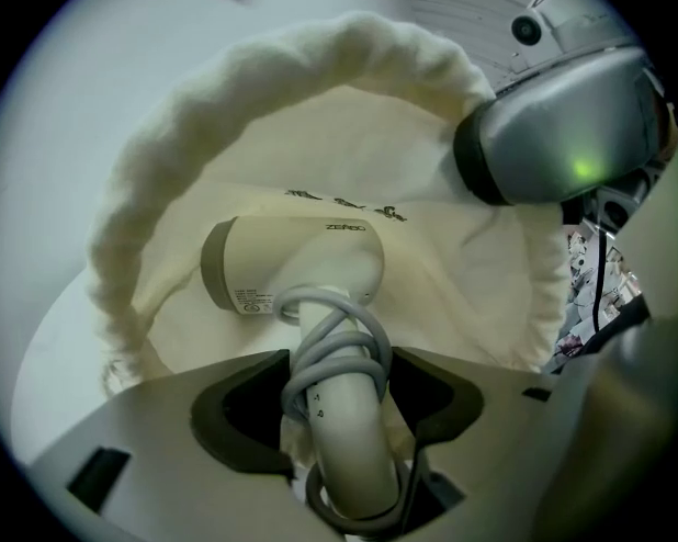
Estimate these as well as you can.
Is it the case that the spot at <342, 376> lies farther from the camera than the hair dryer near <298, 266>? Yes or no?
no
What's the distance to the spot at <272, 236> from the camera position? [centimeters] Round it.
Depth: 9 centimeters.
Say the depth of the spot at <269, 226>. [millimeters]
Estimated at 90 millimeters.
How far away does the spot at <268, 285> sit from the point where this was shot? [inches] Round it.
3 inches, roughly.
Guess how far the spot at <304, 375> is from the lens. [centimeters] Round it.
It's 6 centimeters away.
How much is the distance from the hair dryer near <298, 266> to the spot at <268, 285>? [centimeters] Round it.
I get 2 centimeters.
